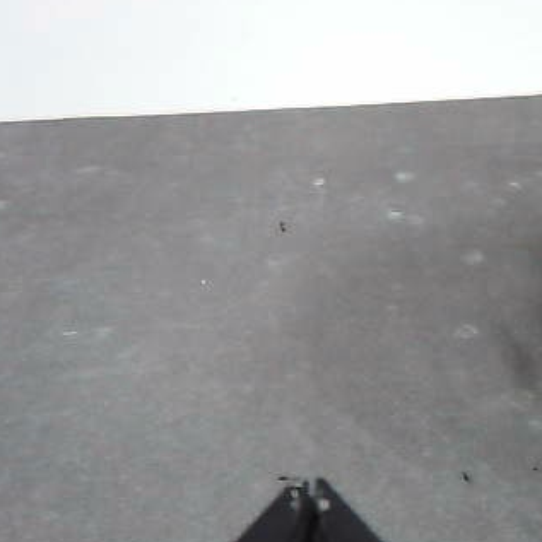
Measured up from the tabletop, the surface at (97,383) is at 0.0 cm.
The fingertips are 12.0 cm off the tabletop.
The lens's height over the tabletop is 21.5 cm.
